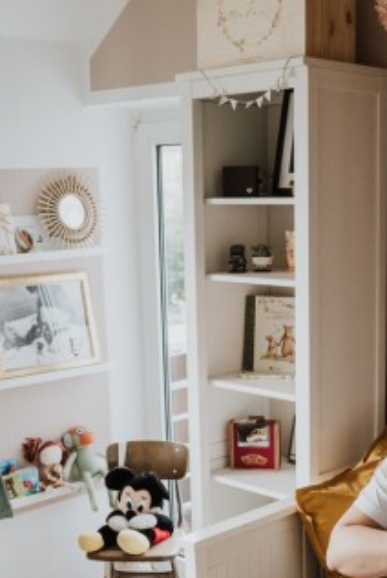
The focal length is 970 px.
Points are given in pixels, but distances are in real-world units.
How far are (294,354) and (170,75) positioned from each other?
46.3 inches

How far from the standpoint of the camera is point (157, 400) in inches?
162

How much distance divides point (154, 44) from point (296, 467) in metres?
1.62

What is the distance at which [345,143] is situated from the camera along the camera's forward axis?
8.81 feet

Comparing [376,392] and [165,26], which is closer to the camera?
[376,392]

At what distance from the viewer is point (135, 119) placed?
397cm

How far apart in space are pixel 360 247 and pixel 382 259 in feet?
0.34

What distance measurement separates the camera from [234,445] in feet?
9.95

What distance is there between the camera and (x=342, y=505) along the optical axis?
2.49 m

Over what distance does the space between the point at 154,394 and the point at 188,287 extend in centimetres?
128

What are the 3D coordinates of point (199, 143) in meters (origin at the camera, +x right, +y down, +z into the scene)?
(0.02, -0.42, 2.89)

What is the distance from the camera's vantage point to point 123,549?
11.0 ft

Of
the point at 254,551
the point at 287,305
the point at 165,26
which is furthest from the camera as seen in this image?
the point at 165,26

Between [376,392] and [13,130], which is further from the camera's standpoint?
[13,130]

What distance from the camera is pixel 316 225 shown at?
2.62 meters

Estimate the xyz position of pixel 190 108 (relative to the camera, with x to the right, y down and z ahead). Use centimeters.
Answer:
(0, -52, 287)

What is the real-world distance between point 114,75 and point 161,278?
0.82 m

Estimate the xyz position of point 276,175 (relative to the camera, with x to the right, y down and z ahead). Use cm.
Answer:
(25, -34, 296)

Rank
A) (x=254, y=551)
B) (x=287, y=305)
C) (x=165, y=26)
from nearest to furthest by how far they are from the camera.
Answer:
(x=254, y=551) → (x=287, y=305) → (x=165, y=26)

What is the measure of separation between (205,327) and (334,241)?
0.50m

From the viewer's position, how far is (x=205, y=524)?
2.98 m

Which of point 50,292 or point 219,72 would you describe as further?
point 50,292

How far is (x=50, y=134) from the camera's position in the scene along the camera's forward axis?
370 cm
